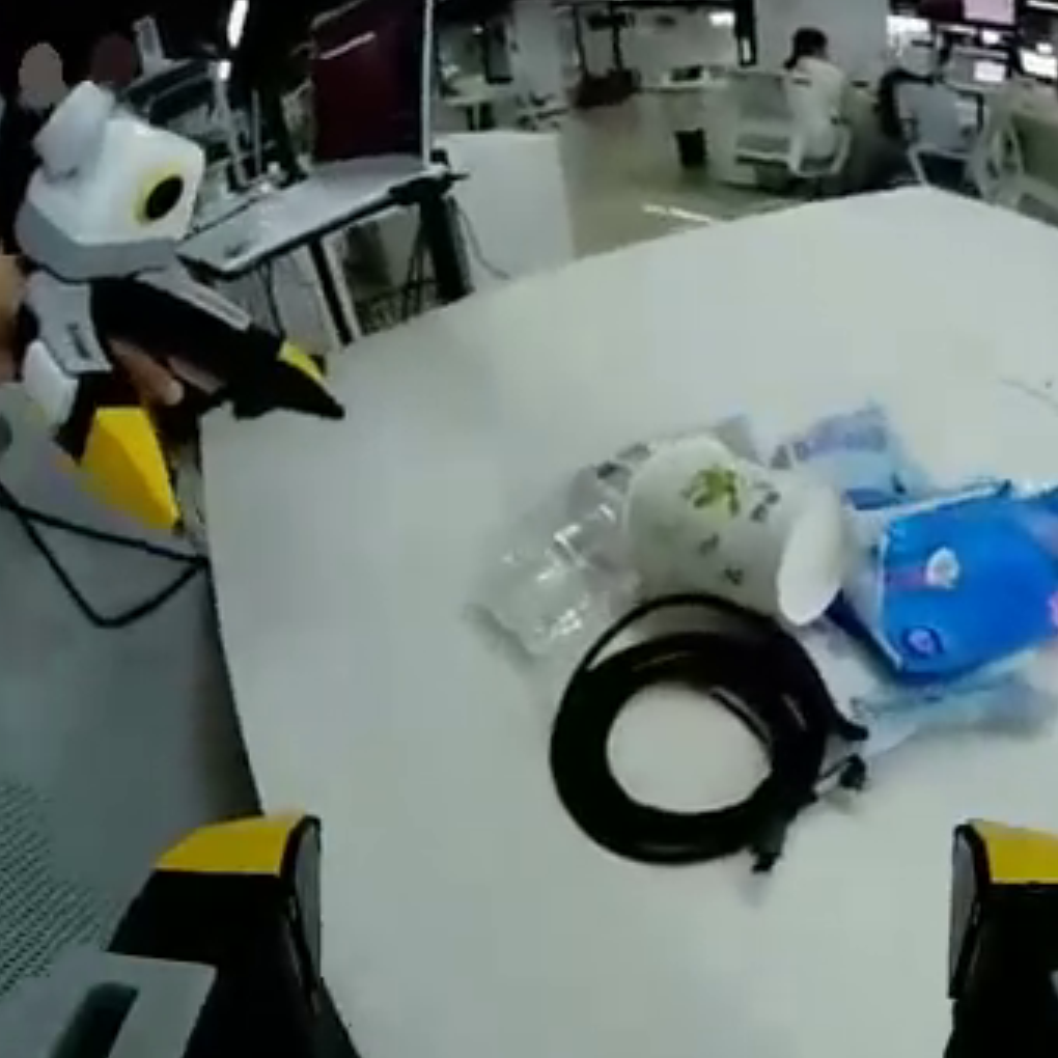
How far into the scene is the white paper cup, counting from the camera? ~25.3 centimetres
In the real world, how long is the white paper cup? ~9.7 centimetres
Is the white paper cup's width under 3 centimetres? Reply YES or NO. NO
